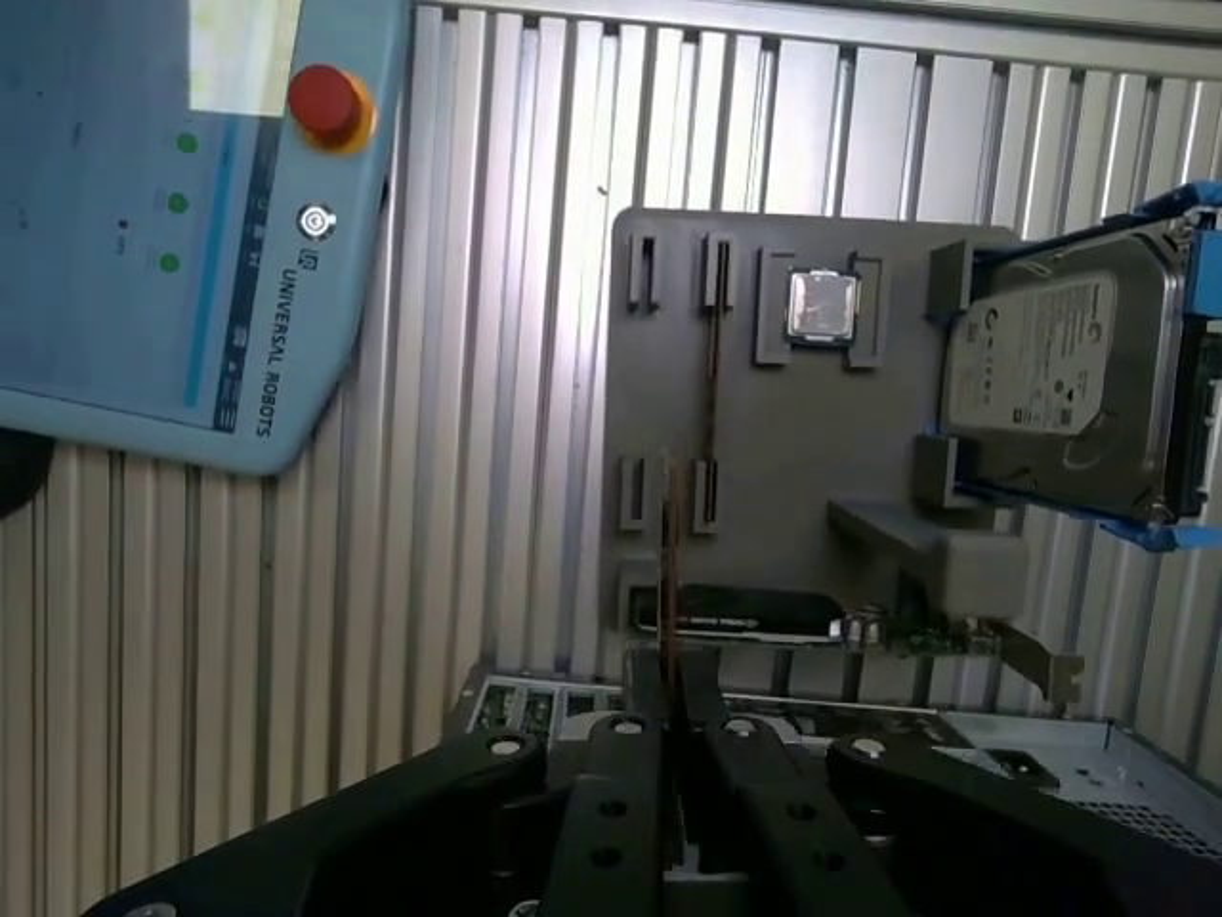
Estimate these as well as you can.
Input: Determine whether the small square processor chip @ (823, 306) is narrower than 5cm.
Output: Yes
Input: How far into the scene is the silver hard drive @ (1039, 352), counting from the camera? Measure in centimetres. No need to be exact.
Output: 30cm
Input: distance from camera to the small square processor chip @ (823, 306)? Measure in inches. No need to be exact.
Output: 15in
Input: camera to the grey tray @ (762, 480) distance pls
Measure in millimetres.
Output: 388mm
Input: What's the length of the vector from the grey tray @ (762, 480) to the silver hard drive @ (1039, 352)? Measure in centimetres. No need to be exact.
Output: 14cm
